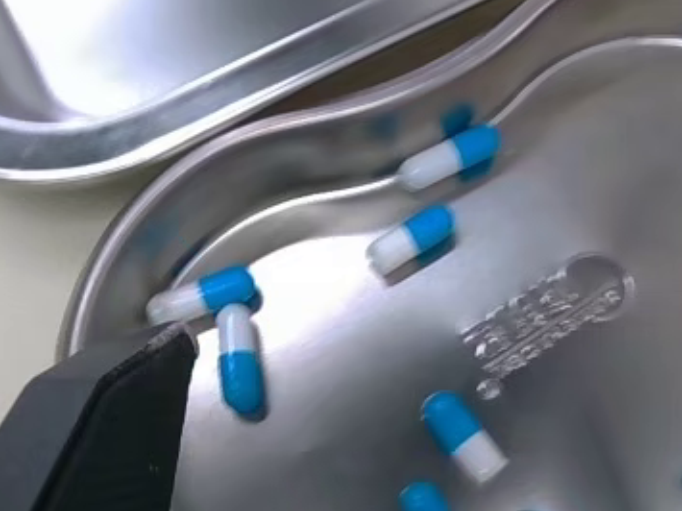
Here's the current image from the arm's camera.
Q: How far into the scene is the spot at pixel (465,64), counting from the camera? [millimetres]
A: About 157 mm from the camera.
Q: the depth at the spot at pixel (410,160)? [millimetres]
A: Somewhere near 161 mm.
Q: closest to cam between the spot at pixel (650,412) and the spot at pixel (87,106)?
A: It's the spot at pixel (650,412).
